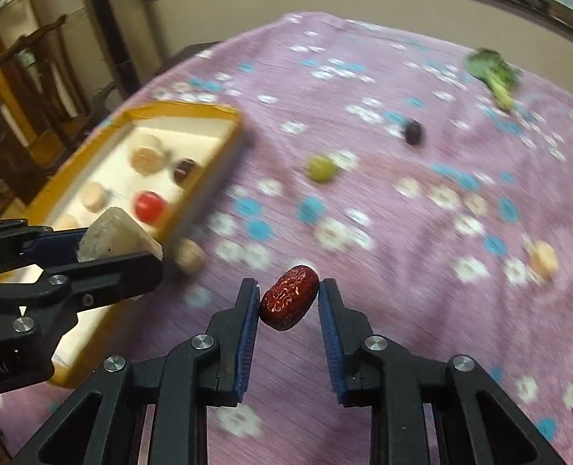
depth from camera for the wrinkled red date at pixel x=290, y=298
(in centimeters) Answer in a sentence.
Answer: The wrinkled red date at pixel x=290, y=298 sits about 11.3 centimeters away.
Please give distance of the wrinkled red date at pixel x=290, y=298 from the surface at x=278, y=133. (in centimeters) Answer in a sentence.
Answer: It comes to 23.8 centimeters.
Is the separation between the surface at x=253, y=376 and the camera under 40 centimeters? (Y/N)
Answer: Y
Of the surface at x=374, y=116 and the surface at x=53, y=255, which one is farther from the camera? Answer in a sentence.
Answer: The surface at x=374, y=116 is further away.
distance camera the surface at x=279, y=355
(in centimeters) Tell me briefly.
Answer: Roughly 17.7 centimeters from the viewpoint.
need distance the surface at x=253, y=376 to the surface at x=53, y=255
(in centimeters) Tell me briefly.
Answer: Roughly 13.7 centimeters.
depth of the surface at x=111, y=137
(in centimeters) Tell me briefly.
Answer: Depth: 31.4 centimeters.
